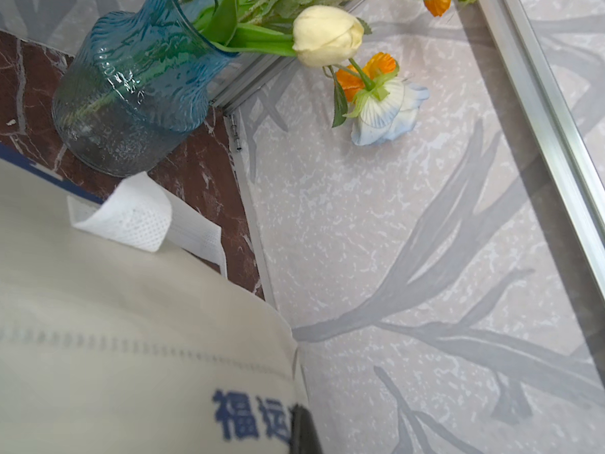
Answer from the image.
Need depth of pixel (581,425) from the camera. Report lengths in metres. 0.342 m
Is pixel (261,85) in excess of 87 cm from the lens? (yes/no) No
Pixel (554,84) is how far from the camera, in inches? 12.6 in
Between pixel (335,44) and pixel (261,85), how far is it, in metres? 0.371 m
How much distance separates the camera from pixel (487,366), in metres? 0.387 m
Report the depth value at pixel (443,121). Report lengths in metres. 0.411 m
